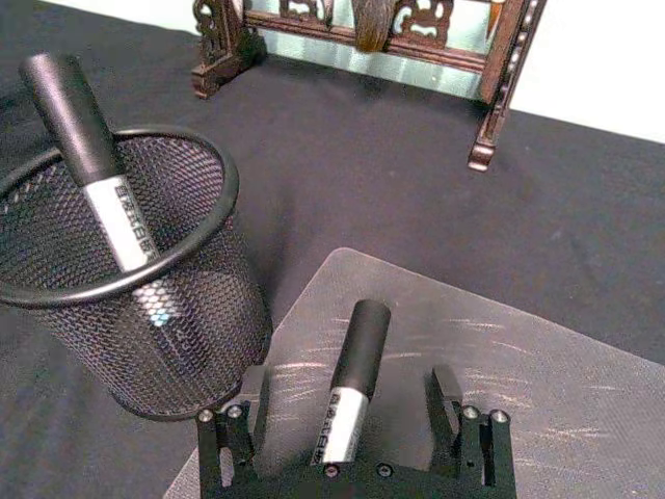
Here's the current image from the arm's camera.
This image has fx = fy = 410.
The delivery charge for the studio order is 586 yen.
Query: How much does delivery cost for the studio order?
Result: 586 yen
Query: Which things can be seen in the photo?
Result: A mesh cup, two markers, a dark mat, a carved wooden stand with a hanging brush, and black gripper fingers are in view.
Query: closer to camera: the black-capped grey marker at (x=361, y=337) or point (x=289, y=63)?
Result: black-capped grey marker at (x=361, y=337)
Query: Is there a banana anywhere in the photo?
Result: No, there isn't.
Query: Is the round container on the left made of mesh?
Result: Yes, its sides are made of black mesh.
